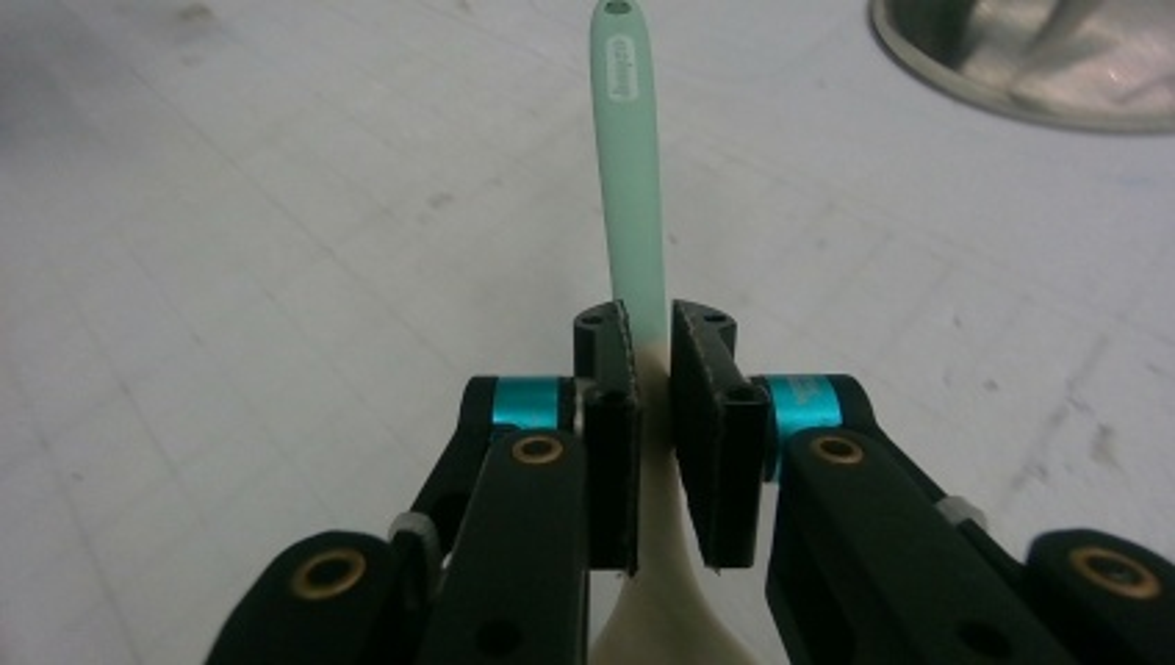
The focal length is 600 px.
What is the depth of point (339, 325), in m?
0.18
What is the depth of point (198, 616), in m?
0.14
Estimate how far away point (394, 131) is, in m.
0.24
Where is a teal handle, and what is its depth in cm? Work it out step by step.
Pixel: (622, 54)
Edge pixels: (601, 174), (659, 170)
Size in pixels = sqrt((659 - 601)**2 + (174 - 170)**2) = 58 px
Actual size ~ 1.1 cm
Depth = focal length * actual size / size in pixels = 600 * 1.1 / 58 = 11.4 cm
